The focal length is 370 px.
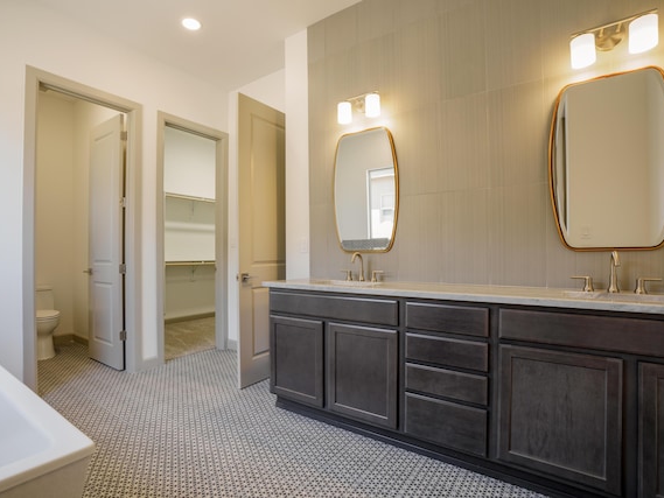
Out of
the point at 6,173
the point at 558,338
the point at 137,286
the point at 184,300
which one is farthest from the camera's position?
the point at 184,300

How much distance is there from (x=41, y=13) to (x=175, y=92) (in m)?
1.14

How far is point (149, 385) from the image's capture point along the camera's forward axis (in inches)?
119

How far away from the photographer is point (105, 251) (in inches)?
138

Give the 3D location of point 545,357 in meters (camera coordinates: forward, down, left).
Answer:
(1.63, 0.47, -0.92)

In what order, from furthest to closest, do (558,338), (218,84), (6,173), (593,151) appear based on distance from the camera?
(218,84), (6,173), (593,151), (558,338)

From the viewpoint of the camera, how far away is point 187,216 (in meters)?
5.75

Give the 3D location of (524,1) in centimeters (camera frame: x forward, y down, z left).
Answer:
(216, -141, -110)

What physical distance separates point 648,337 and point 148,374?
3447 millimetres

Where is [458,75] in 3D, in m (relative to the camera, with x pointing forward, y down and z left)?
(2.37, -1.10, -0.79)

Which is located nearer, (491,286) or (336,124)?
(491,286)

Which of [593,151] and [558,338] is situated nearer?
[558,338]

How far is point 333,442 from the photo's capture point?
2.13 m

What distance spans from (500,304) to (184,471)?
1715 millimetres

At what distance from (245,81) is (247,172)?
4.94 feet

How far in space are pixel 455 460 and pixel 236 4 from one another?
3.32 metres

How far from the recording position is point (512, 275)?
2.18 metres

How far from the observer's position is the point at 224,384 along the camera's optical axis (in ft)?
10.0

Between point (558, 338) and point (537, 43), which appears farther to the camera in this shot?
point (537, 43)

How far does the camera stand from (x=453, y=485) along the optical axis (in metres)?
1.75

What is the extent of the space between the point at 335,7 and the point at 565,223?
2.27 m

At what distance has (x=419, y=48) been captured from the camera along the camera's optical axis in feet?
8.32

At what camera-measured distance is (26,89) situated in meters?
2.61
